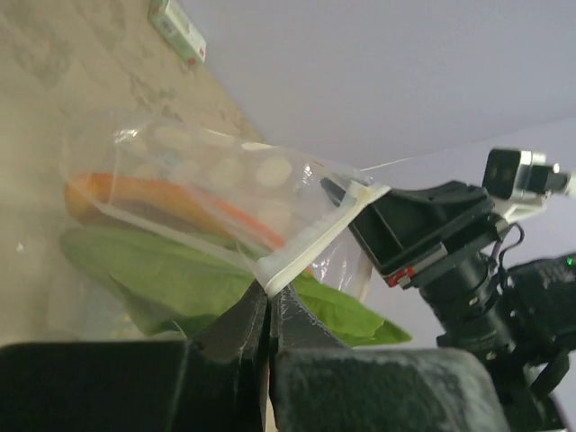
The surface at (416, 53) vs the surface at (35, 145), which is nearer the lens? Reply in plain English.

The surface at (35, 145), it seems.

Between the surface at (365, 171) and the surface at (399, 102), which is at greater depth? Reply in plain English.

The surface at (365, 171) is further.

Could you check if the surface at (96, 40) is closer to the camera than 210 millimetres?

no

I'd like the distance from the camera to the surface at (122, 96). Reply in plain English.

It's roughly 479 millimetres from the lens.

